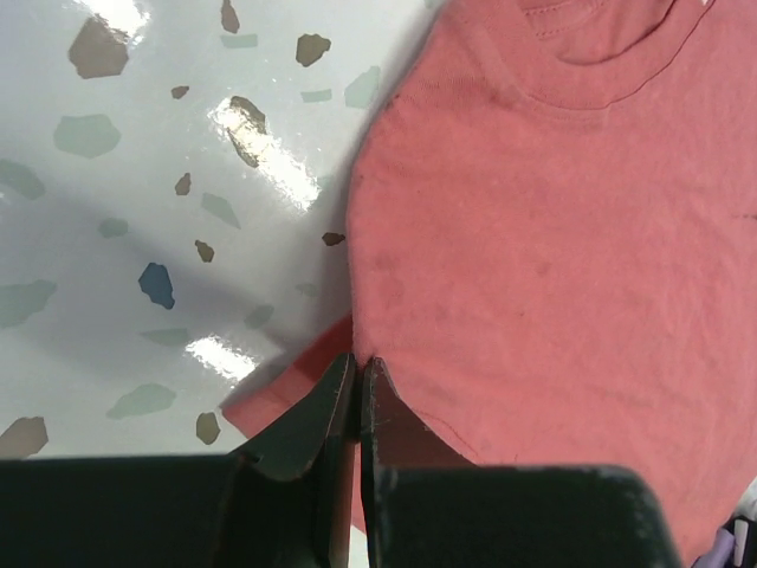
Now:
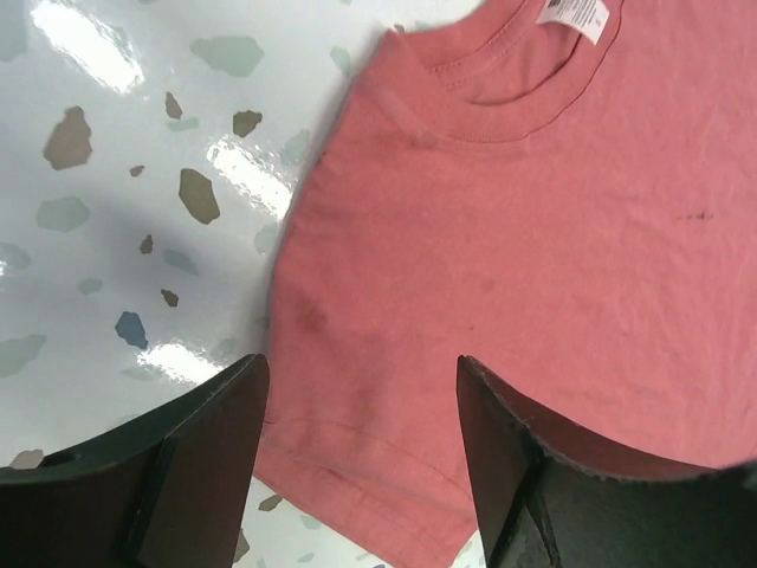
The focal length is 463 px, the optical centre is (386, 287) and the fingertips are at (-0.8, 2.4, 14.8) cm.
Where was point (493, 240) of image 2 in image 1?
[557, 219]
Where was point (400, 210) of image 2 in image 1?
[469, 173]
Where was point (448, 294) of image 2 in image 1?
[504, 273]
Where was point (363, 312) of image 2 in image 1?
[422, 283]
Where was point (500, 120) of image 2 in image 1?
[584, 83]
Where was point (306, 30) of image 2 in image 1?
out of view
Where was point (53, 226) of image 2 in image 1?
[75, 149]
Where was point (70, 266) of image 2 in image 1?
[91, 201]
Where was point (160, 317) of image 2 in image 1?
[191, 273]
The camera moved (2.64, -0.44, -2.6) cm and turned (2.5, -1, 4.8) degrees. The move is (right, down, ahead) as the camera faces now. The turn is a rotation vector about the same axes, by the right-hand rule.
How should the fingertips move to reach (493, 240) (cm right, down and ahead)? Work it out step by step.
Same point in image 1: (557, 219)
Lens distortion: small
With the camera's turn undone = (557, 219) rotated by (-2.5, 1, -4.8) degrees = (560, 225)
Shift in x = 560 - 493 = 67 px
Pixels from centre = 560 - 386 = 174 px
Depth = (focal length × move right - pixels from centre × move ahead) / shift = (463 × 2.64 - 174 × (-2.6)) / 67 = (1222.32 - (-452.4)) / 67 = 1674.72 / 67 = 25.0 cm
Right of the camera = (x - centre x) × depth / focal length = (493 - 386) × 25.0 / 463 = 5.8 cm
Down from the camera = (y - centre y) × depth / focal length = (240 - 287) × 25.0 / 463 = -2.5 cm
Offset = (right, down, depth) - fingertips = (5.8, -2.5, 25.0) - (-0.8, 2.4, 14.8) = (6.6, -4.9, 10.2) cm
Is that point where the fingertips would close? no
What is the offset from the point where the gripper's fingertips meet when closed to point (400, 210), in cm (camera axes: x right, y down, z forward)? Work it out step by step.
Same point in image 1: (469, 173)
Lens distortion: small
With the camera's turn undone = (469, 173) rotated by (-2.5, 1, -4.8) degrees = (468, 187)
Shift in x = 468 - 400 = 68 px
Pixels from centre = 468 - 386 = 82 px
Depth = (focal length × move right - pixels from centre × move ahead) / shift = (463 × 2.64 - 82 × (-2.6)) / 68 = (1222.32 - (-213.2)) / 68 = 1435.52 / 68 = 21.1 cm
Right of the camera = (x - centre x) × depth / focal length = (400 - 386) × 21.1 / 463 = 0.6 cm
Down from the camera = (y - centre y) × depth / focal length = (210 - 287) × 21.1 / 463 = -3.5 cm
Offset = (right, down, depth) - fingertips = (0.6, -3.5, 21.1) - (-0.8, 2.4, 14.8) = (1.4, -5.9, 6.3) cm
Is that point where the fingertips would close? no
